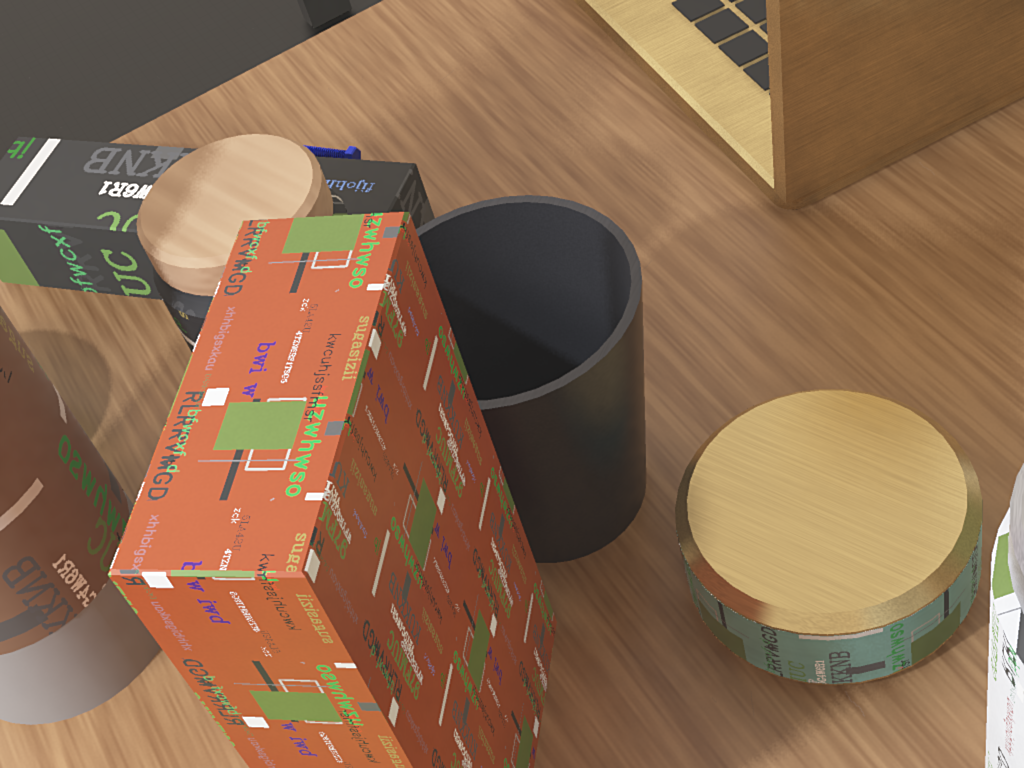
### Please determine how far apart the spot at pixel (338,671) and the box at (339,518) are. [millimeters] Digits only.
32

### Give me the depth of the can at (831,535). [millimeters] Digits only.
419

### What's the 3D distance the can at (831,535) to the cup at (535,329) in millimeters? Digits only.
119

### Compared with the box at (339,518), is the cup at (535,329) closer to the camera? Write 1 for yes and 0 for no.
0

